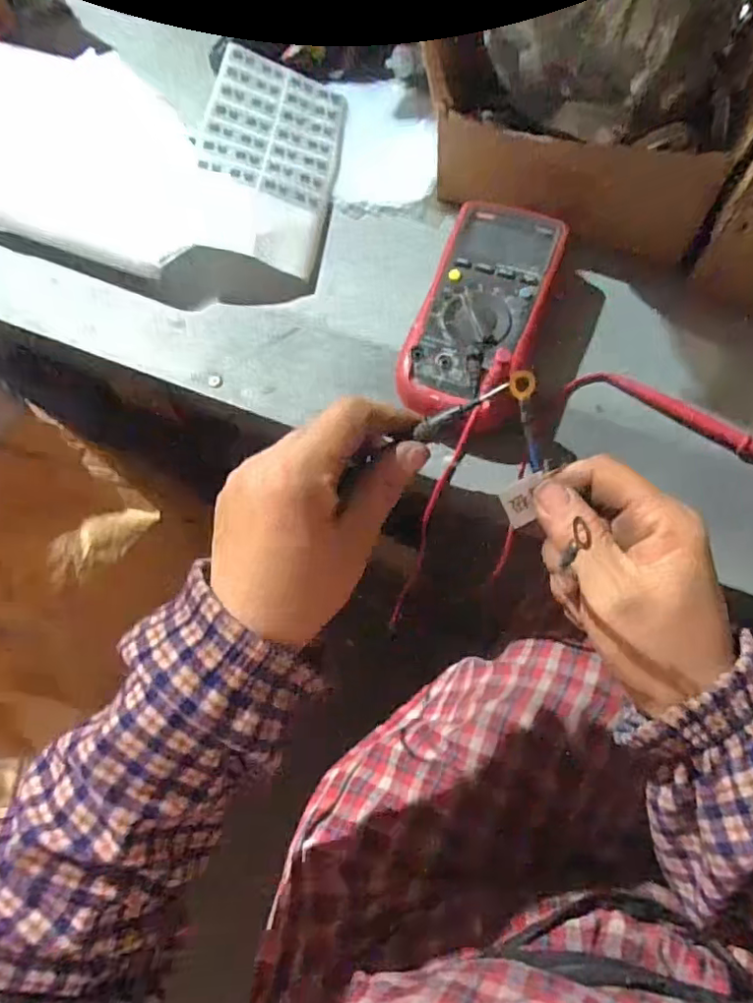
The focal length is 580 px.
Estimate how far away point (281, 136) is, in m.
0.485
